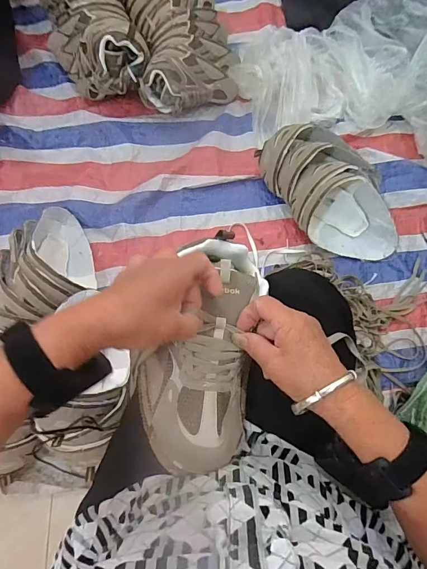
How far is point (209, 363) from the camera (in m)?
0.359
